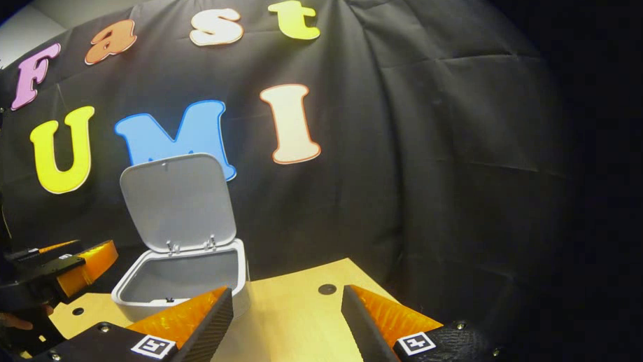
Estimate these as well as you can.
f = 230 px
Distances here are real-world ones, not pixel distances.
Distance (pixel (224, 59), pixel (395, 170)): 75 centimetres
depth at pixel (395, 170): 80 centimetres
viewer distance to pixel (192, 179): 33 centimetres
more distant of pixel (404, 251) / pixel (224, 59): pixel (404, 251)
